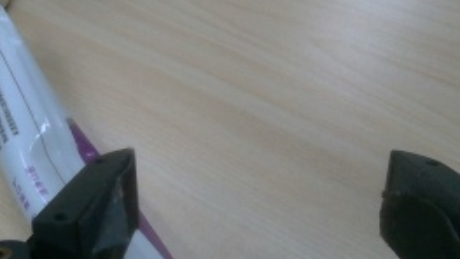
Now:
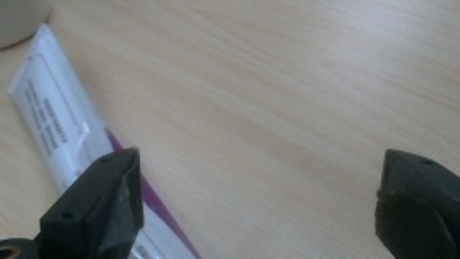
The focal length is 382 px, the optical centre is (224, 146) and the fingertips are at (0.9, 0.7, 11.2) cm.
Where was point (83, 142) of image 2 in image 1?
[40, 135]
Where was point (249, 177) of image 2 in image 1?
[232, 168]
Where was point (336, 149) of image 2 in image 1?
[329, 134]
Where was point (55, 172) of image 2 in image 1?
[5, 168]
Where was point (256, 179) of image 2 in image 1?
[240, 170]
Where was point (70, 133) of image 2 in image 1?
[24, 125]
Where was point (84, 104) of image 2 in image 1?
[43, 91]
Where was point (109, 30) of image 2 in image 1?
[76, 13]
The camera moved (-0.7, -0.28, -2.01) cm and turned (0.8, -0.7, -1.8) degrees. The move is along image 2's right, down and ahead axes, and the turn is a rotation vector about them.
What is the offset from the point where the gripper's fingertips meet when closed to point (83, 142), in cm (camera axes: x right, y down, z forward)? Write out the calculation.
In image 1: (40, 135)
Lens distortion: small
With the camera's turn undone = (40, 135) rotated by (-0.8, 0.7, 1.8) degrees = (46, 135)
Parallax in x = 46 - 83 = -37 px
Pixels from centre = 46 - 224 = -178 px
Depth = (focal length · move right - pixels from centre · move ahead) / parallax = (382 · (-0.7) - (-178) · (-2.01)) / (-37) = (-267.4 - 357.78) / (-37) = -625.18 / (-37) = 16.9 cm
Right of the camera = (x - centre x) · depth / focal length = (83 - 224) · 16.9 / 382 = -6.2 cm
Down from the camera = (y - centre y) · depth / focal length = (142 - 146) · 16.9 / 382 = -0.2 cm
Offset = (right, down, depth) - fingertips = (-6.2, -0.2, 16.9) - (0.9, 0.7, 11.2) = (-7.1, -0.9, 5.7) cm
Between the fingers? no
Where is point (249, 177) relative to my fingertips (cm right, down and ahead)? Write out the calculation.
In image 1: (232, 168)
Lens distortion: small
With the camera's turn undone = (232, 168) rotated by (-0.8, 0.7, 1.8) degrees = (236, 174)
Parallax in x = 236 - 249 = -13 px
Pixels from centre = 236 - 224 = 12 px
Depth = (focal length · move right - pixels from centre · move ahead) / parallax = (382 · (-0.7) - 12 · (-2.01)) / (-13) = (-267.4 - (-24.12)) / (-13) = -243.28 / (-13) = 18.7 cm
Right of the camera = (x - centre x) · depth / focal length = (249 - 224) · 18.7 / 382 = 1.2 cm
Down from the camera = (y - centre y) · depth / focal length = (177 - 146) · 18.7 / 382 = 1.5 cm
Offset = (right, down, depth) - fingertips = (1.2, 1.5, 18.7) - (0.9, 0.7, 11.2) = (0.3, 0.8, 7.5) cm
Between the fingers? no
